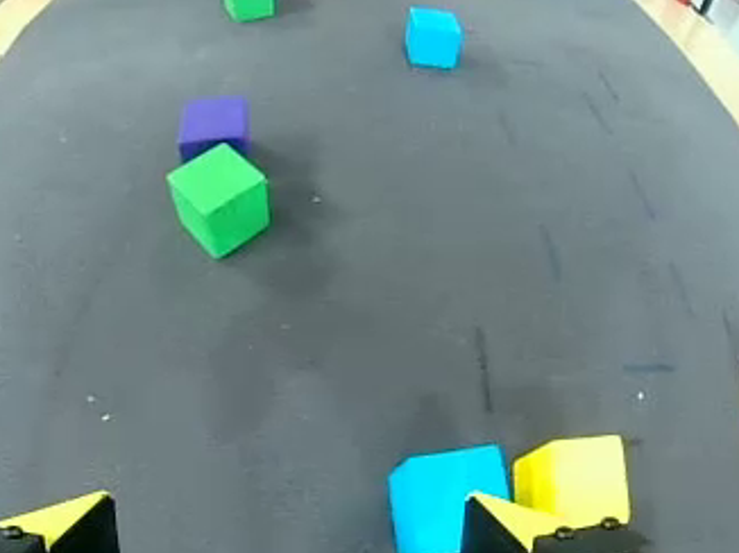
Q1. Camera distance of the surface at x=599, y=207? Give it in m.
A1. Approx. 0.240 metres

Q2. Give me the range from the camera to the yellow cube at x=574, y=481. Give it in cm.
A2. Approx. 13.0 centimetres

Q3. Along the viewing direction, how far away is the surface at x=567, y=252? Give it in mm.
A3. Approx. 219 millimetres

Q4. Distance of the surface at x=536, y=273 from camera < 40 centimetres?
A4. Yes

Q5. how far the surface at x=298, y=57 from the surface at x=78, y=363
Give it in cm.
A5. Approx. 22.7 centimetres

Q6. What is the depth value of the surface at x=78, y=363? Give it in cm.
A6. Approx. 15.9 centimetres

